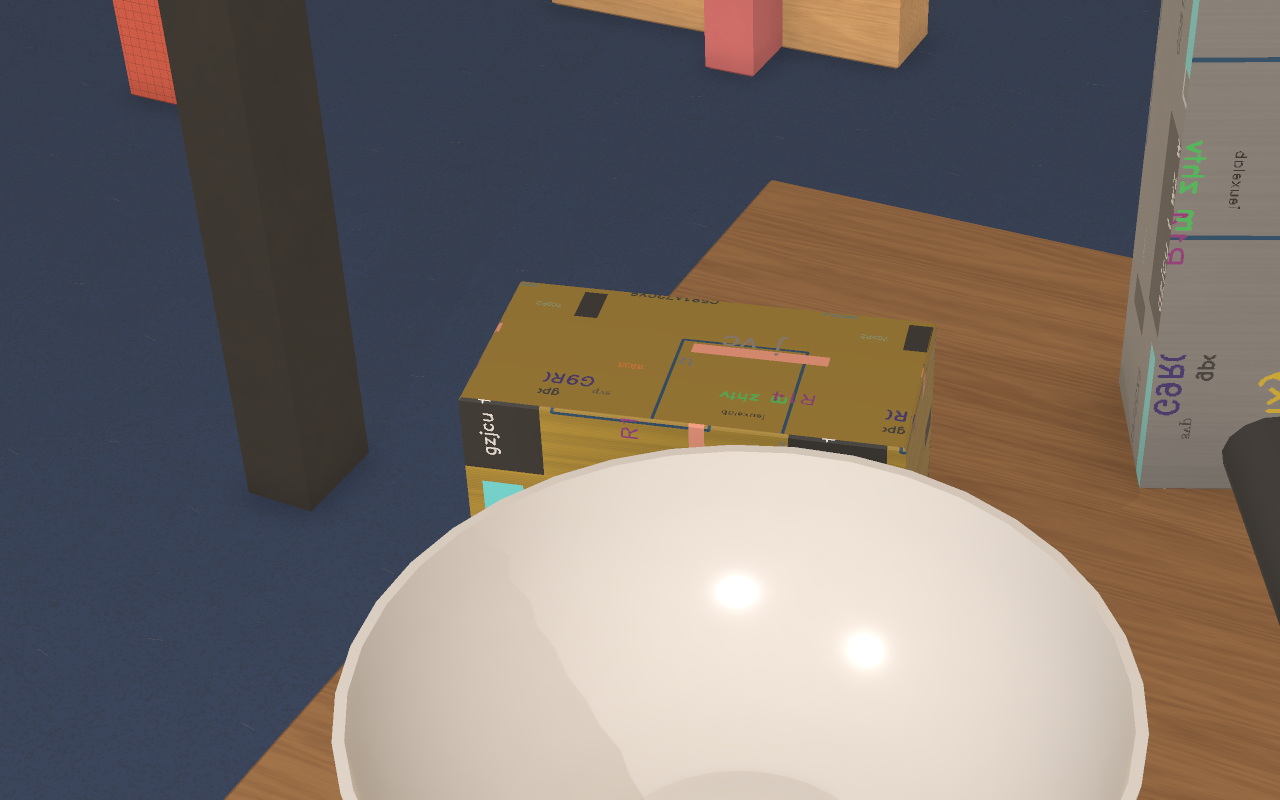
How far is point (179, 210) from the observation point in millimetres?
2476

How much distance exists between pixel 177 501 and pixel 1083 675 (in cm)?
158.8

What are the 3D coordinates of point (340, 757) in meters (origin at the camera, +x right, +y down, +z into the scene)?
(-0.071, 0.084, 0.507)

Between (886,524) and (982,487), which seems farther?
(982,487)

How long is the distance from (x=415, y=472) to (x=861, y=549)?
4.869 feet

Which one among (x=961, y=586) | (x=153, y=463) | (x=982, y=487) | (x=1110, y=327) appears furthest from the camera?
(x=153, y=463)

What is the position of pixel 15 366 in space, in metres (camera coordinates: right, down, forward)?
(-0.647, -0.035, 2.230)

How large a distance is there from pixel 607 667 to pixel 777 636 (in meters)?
0.049

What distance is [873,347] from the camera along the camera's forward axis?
63.7 centimetres

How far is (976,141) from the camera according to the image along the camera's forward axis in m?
2.534

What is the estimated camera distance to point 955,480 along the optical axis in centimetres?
70.0

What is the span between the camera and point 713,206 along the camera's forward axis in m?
2.437

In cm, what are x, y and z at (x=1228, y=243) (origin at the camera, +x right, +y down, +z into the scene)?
(17.4, -4.6, 63.7)

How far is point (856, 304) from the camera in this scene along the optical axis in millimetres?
786

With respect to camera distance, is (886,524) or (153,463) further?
(153,463)

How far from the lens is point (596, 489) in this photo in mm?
595

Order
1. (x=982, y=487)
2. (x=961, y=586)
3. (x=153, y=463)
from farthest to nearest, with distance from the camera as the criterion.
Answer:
(x=153, y=463), (x=982, y=487), (x=961, y=586)

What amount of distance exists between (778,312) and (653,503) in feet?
0.279

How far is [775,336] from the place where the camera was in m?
0.644

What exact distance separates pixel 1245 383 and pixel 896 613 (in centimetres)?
15.0

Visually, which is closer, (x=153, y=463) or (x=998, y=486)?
(x=998, y=486)

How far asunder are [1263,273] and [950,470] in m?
0.121

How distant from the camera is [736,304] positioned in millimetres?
659
